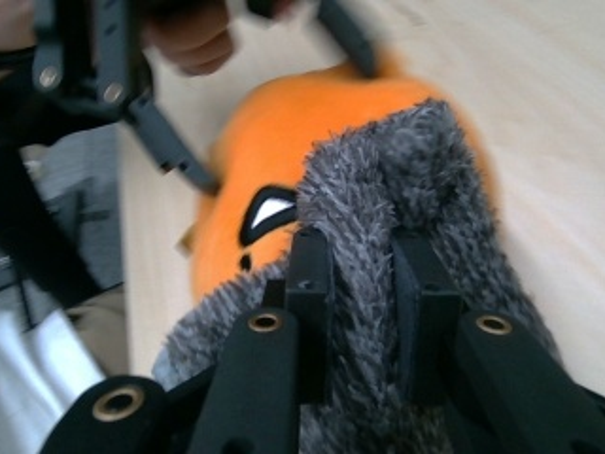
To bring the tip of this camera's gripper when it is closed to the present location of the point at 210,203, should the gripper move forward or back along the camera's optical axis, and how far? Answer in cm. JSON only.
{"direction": "forward", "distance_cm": 2.0}

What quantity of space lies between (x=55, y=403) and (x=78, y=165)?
145.7cm

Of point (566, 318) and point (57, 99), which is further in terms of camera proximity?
point (566, 318)

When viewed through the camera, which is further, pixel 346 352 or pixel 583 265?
pixel 583 265

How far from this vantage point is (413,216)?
0.085 meters

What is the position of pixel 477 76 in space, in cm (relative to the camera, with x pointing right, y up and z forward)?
(11.9, 10.2, 27.5)

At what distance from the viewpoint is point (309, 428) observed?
76mm

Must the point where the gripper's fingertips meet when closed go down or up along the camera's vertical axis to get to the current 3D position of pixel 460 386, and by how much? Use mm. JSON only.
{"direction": "down", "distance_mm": 18}

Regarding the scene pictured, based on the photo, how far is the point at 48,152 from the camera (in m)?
1.654

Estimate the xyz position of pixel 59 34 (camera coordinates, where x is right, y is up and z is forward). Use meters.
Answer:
(-0.084, 0.067, 0.144)

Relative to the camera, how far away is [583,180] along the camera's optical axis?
0.681ft

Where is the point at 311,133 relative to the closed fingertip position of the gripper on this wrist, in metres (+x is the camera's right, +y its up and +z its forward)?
(-0.009, 0.034, 0.010)

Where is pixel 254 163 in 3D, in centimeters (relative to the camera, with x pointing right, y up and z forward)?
(-1.4, 1.9, 12.3)

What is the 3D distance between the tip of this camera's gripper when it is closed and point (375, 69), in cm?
7.8

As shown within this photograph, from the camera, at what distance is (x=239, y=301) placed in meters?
0.088

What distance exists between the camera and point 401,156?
8.3 cm

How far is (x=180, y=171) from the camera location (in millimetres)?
141

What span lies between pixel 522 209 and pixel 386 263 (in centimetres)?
16.1

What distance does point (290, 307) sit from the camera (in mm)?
70

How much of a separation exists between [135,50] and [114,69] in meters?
0.012

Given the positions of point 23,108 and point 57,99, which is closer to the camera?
point 57,99

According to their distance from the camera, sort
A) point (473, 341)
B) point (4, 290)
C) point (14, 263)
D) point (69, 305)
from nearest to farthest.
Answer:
1. point (473, 341)
2. point (14, 263)
3. point (69, 305)
4. point (4, 290)

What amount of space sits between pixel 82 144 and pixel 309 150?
174.5 cm

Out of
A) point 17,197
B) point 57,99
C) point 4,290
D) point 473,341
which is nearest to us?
point 473,341

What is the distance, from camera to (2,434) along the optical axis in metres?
0.253

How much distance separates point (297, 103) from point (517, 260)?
0.130 m
